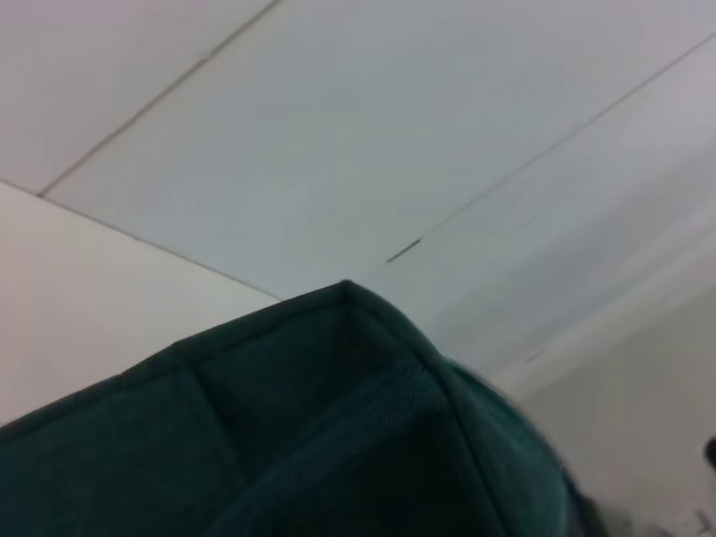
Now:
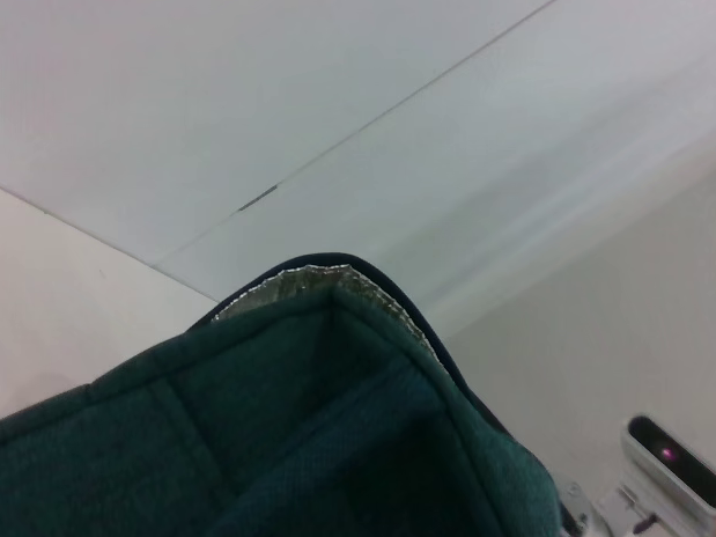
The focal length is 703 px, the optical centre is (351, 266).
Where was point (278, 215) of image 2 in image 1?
[420, 263]
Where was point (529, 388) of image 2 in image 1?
[684, 410]
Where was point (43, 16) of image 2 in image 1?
[236, 143]
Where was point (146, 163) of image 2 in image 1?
[310, 235]
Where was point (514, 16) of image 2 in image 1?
[640, 77]
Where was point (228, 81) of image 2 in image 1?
[377, 166]
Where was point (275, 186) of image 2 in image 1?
[418, 241]
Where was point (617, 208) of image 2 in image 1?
out of view
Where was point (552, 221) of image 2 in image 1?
[701, 243]
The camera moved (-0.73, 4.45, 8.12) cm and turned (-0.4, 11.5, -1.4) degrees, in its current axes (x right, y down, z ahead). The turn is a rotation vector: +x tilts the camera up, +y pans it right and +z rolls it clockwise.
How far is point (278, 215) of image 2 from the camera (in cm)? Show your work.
Match in image 1: (420, 263)
Lens distortion: small
Without the rotation = (420, 263) rotated by (0.4, -11.5, 1.4) degrees = (279, 258)
Shift in y = 258 − 215 = 43 px
Pixels from centre = 258 − 266 = -8 px
Depth = (focal length × move down − pixels from centre × move ahead) ÷ shift = (703 × 4.45 − (-8) × 8.12) ÷ 43 = (3128.35 − (-64.96)) ÷ 43 = 3193.31 ÷ 43 = 74.3 cm
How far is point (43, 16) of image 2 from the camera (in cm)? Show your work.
Match in image 1: (236, 143)
Lens distortion: small
Without the rotation = (236, 143) rotated by (0.4, -11.5, 1.4) degrees = (87, 126)
Shift in y = 126 − 16 = 110 px
Pixels from centre = 126 − 266 = -140 px
Depth = (focal length × move down − pixels from centre × move ahead) ÷ shift = (703 × 4.45 − (-140) × 8.12) ÷ 110 = (3128.35 − (-1136.8)) ÷ 110 = 4265.15 ÷ 110 = 38.8 cm
